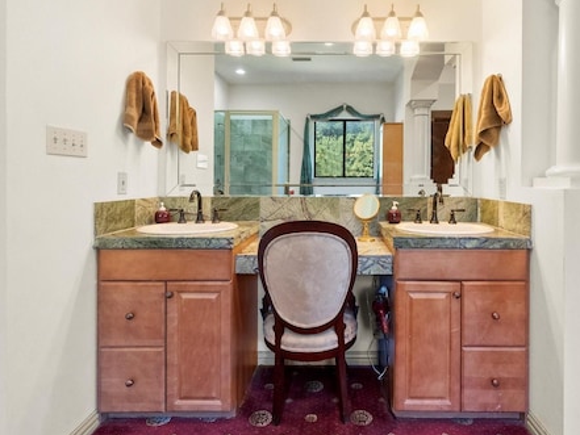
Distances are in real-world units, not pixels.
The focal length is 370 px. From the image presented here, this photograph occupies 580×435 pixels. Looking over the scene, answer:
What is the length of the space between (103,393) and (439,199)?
1920 mm

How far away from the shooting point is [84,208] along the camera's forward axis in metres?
1.68

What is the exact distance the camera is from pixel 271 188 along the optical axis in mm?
2289

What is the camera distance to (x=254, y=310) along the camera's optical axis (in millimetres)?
2153

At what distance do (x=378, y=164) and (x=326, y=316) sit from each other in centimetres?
102

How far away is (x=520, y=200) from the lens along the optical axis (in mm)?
1604

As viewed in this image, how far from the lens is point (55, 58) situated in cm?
147

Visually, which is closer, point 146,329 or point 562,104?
point 562,104

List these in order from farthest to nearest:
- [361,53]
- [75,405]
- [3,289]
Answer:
[361,53] → [75,405] → [3,289]

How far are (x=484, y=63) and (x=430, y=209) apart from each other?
896 mm

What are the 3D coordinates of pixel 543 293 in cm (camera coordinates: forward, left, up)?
(143, -104, -31)

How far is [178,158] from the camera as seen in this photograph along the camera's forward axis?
2363 mm

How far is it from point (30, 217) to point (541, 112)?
2120mm

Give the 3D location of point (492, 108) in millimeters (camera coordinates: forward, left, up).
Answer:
(1779, -1049, 565)

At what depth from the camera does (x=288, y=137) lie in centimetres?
229

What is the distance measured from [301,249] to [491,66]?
146 centimetres

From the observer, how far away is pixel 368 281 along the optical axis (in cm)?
218

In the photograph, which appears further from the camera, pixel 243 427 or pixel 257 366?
pixel 257 366

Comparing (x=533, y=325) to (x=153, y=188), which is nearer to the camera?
(x=533, y=325)

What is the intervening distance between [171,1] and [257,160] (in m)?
1.06

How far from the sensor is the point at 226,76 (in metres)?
2.29

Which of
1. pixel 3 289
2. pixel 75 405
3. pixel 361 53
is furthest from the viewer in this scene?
pixel 361 53

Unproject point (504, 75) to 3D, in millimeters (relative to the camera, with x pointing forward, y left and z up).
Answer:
(1741, -1098, 727)
